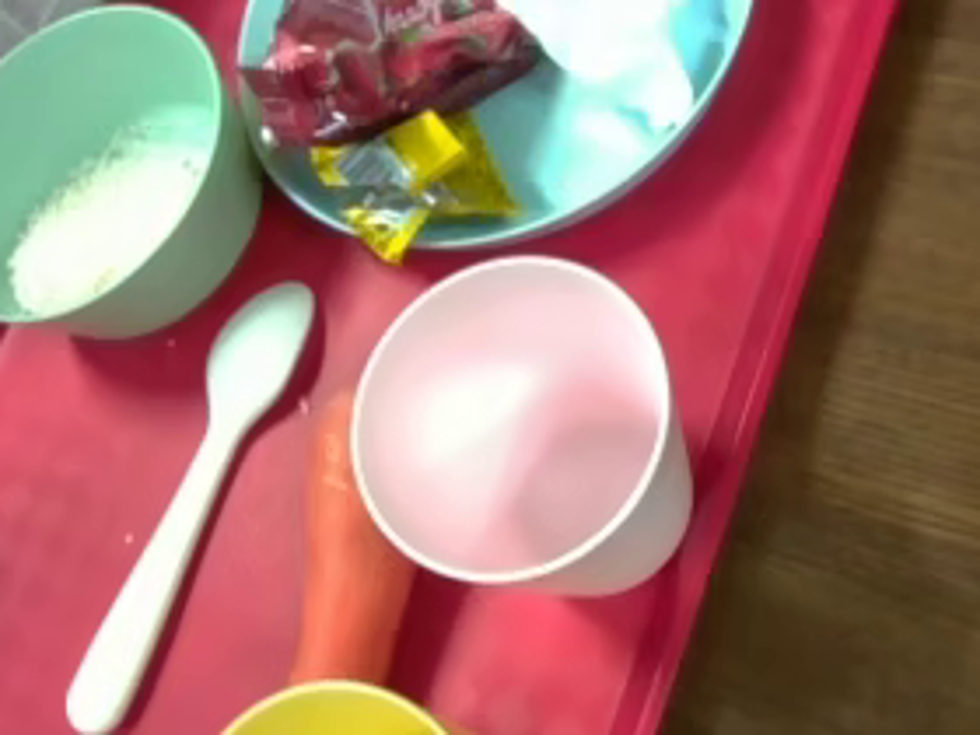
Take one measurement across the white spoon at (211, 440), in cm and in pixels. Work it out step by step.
Actual size ~ 15.5 cm
Endpoints: (74, 725), (288, 284)
Size in the image = sqrt((288 - 74)**2 + (725 - 284)**2) = 490 px
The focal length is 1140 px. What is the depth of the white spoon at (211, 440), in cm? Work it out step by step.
Distance from the camera = focal length * actual size / size in the image = 1140 * 15.5 / 490 = 36.1 cm
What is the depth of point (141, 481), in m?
0.382
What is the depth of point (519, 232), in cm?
34.7
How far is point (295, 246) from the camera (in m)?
0.394
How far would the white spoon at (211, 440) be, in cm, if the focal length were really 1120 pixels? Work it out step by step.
Distance from the camera = focal length * actual size / size in the image = 1120 * 15.5 / 490 = 35.4 cm
